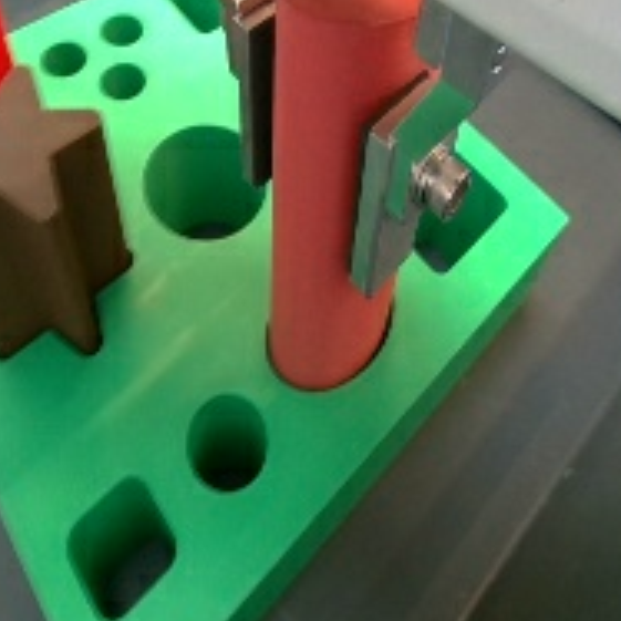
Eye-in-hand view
Can you tell how far the spot at (513,366) is from the camera?
(a) 257 millimeters
(b) 489 millimeters
(a) 257 millimeters
Is the camera more than 100 millimeters away from the green board at (406,383)?
(a) No
(b) Yes
(b) Yes
please estimate depth for the spot at (217,14)
(a) 806 millimeters
(b) 289 millimeters
(c) 483 millimeters
(d) 173 millimeters
(b) 289 millimeters
What's the range from the camera to the spot at (483,519)?
(a) 51 millimeters
(b) 136 millimeters
(c) 83 millimeters
(d) 222 millimeters
(d) 222 millimeters
In this image, is the spot at (370,38) over 90 millimeters away from the camera?
(a) No
(b) Yes
(b) Yes
From the camera's viewpoint, is the spot at (230,572) closer in than the spot at (78,38)?
(a) No
(b) Yes
(b) Yes
Estimate the distance from the camera to the spot at (579,423).
(a) 53 millimeters
(b) 115 millimeters
(c) 248 millimeters
(c) 248 millimeters
